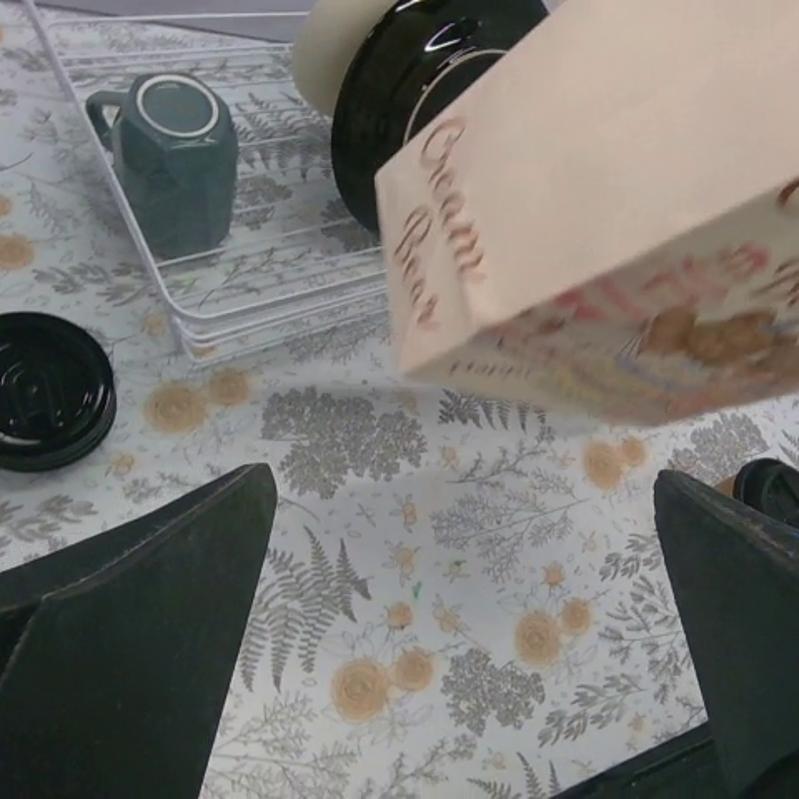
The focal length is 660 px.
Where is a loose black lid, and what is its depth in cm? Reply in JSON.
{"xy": [30, 388], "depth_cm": 39.0}
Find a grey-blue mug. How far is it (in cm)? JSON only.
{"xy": [167, 150], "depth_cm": 39.9}
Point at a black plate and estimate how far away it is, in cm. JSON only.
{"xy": [423, 85], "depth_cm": 45.9}
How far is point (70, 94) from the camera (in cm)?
48.7
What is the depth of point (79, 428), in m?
0.394
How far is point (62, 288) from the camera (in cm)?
46.6
